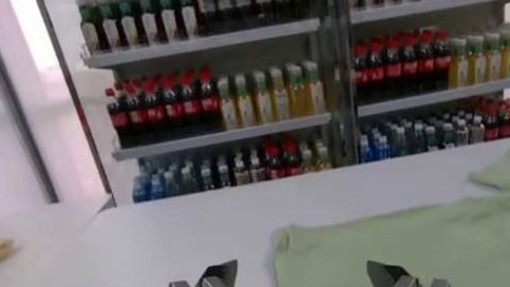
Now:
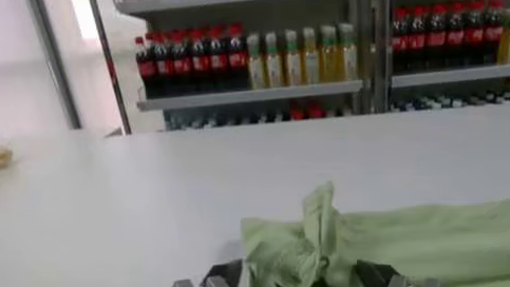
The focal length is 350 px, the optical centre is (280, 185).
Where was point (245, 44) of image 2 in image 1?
[216, 89]
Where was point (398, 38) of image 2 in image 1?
[359, 72]
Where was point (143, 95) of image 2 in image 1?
[117, 145]
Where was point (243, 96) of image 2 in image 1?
[217, 138]
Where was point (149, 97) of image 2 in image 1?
[124, 147]
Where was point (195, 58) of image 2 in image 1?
[168, 106]
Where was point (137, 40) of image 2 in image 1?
[108, 92]
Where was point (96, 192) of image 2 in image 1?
[112, 280]
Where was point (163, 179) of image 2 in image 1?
[174, 259]
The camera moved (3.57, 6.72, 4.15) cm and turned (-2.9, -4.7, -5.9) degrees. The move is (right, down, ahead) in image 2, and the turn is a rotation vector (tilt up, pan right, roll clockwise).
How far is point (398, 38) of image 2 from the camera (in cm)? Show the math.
In image 1: (359, 72)
Lens distortion: small
With the camera's turn undone = (359, 72) rotated by (2.9, 4.7, 5.9) degrees = (404, 60)
Shift in y = 60 - 38 = 22 px
Pixels from centre = 60 - 185 = -125 px
Depth = (focal length * move down - pixels from centre * move ahead) / shift = (350 * 6.72 - (-125) * 4.15) / 22 = (2352 - (-518.75)) / 22 = 2870.75 / 22 = 130.5 cm
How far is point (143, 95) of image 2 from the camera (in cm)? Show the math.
In image 1: (117, 145)
Lens distortion: small
With the camera's turn undone = (117, 145) rotated by (2.9, 4.7, 5.9) degrees = (155, 114)
Shift in y = 114 - 95 = 19 px
Pixels from centre = 114 - 185 = -71 px
Depth = (focal length * move down - pixels from centre * move ahead) / shift = (350 * 6.72 - (-71) * 4.15) / 19 = (2352 - (-294.65)) / 19 = 2646.65 / 19 = 139.3 cm
